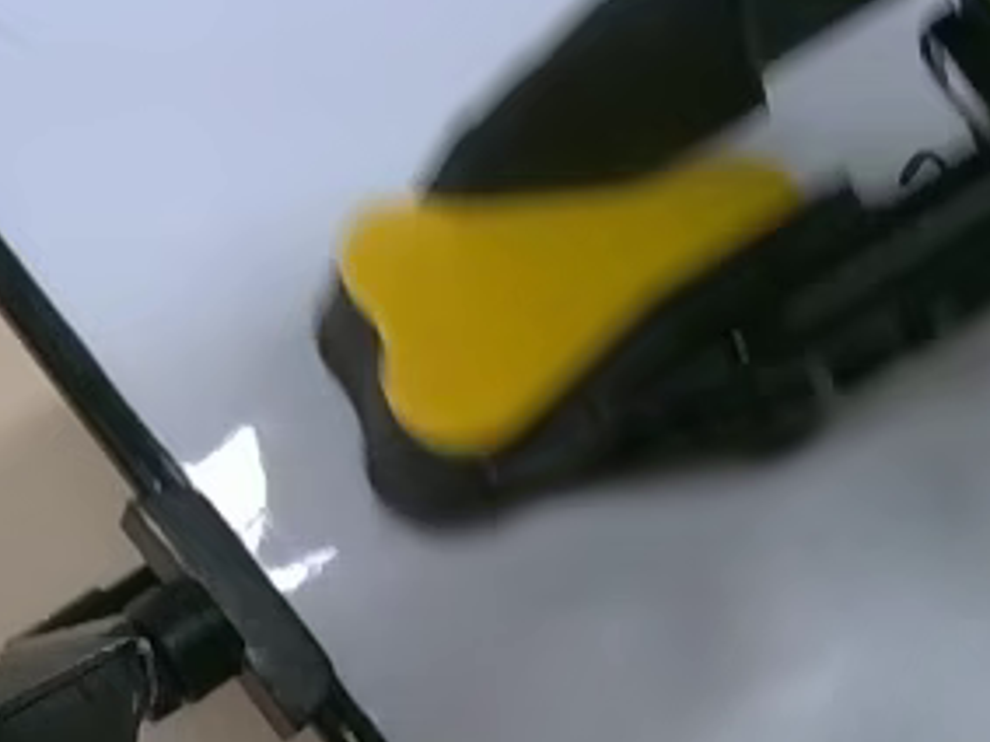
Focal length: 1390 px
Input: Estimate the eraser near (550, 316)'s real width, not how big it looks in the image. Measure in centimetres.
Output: Around 4.6 cm, I'd say.
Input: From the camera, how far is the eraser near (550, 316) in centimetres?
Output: Somewhere near 15.7 cm.
